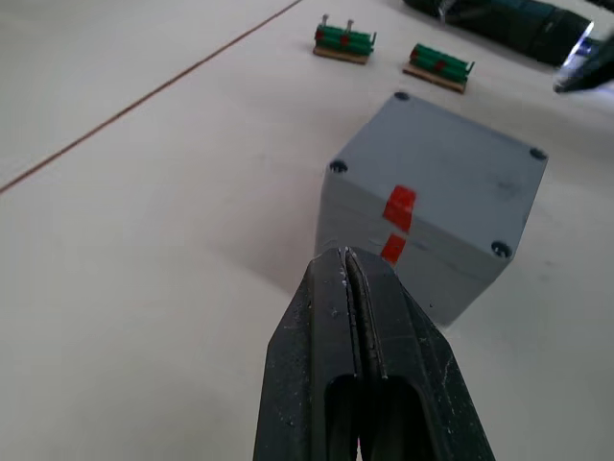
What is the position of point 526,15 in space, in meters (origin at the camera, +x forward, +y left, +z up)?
(0.326, -0.190, 0.187)

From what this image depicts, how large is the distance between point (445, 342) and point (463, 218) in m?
0.09

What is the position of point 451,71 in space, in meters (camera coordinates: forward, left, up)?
(0.292, -0.111, 0.124)

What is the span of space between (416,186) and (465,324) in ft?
0.23

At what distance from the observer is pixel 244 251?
18.6cm

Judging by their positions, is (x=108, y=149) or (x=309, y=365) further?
(x=108, y=149)

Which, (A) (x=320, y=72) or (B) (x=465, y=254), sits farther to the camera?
(A) (x=320, y=72)

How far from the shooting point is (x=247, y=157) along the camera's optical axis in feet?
0.74

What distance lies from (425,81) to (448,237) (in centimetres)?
20.4

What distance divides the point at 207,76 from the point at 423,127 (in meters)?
0.17

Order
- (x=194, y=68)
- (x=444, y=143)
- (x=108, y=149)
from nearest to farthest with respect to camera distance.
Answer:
(x=444, y=143)
(x=108, y=149)
(x=194, y=68)

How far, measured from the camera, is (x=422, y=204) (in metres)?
0.14

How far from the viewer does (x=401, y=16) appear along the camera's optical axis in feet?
1.17

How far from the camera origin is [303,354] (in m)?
0.06

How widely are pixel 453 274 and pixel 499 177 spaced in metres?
0.05

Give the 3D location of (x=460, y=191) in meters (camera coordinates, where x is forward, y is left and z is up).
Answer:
(0.150, -0.060, 0.016)

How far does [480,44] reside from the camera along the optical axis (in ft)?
1.13

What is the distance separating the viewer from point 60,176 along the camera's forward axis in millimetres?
202

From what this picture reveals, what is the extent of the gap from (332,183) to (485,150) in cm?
7.4

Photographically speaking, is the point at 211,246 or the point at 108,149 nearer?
the point at 211,246

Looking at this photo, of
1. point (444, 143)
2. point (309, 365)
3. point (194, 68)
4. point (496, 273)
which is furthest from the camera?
point (194, 68)

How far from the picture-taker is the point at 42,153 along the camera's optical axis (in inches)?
8.27

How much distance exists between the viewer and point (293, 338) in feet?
0.22
